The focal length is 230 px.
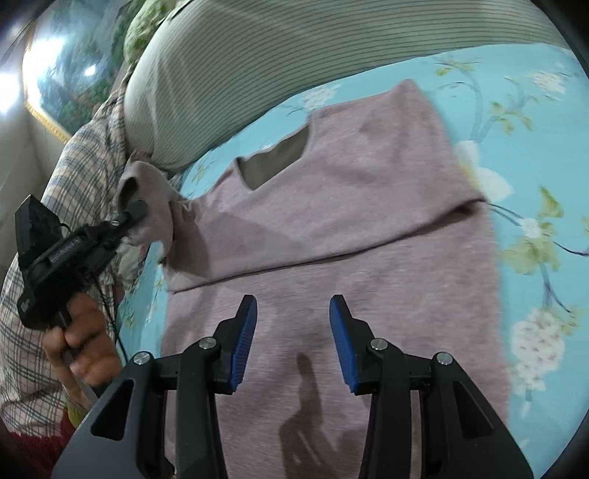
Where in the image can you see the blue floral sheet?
[533,110]

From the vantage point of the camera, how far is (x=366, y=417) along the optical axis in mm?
113

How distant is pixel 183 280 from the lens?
12.44 inches

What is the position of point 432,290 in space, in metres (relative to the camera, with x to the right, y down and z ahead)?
(0.096, 0.032, 0.133)

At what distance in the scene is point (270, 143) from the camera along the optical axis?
345 mm

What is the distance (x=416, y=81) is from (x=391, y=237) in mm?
224

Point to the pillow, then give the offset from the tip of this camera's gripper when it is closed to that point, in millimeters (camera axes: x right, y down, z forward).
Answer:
[257,55], offset (-65, -363, 159)

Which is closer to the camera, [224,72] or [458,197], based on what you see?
[458,197]

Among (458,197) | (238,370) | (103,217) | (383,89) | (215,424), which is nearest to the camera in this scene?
(215,424)

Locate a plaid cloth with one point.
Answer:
[84, 154]

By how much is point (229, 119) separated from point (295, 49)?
0.219m

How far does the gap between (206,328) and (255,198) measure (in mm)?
180

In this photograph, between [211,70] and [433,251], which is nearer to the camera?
[433,251]

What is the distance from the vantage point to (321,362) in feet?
0.506

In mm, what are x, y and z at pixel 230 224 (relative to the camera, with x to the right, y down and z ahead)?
(-89, -26, 305)

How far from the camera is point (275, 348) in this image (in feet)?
0.582

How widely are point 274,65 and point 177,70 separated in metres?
0.218

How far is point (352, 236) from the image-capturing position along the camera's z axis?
20.0 cm

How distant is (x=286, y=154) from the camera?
30.9 centimetres

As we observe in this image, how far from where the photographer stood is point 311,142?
286mm
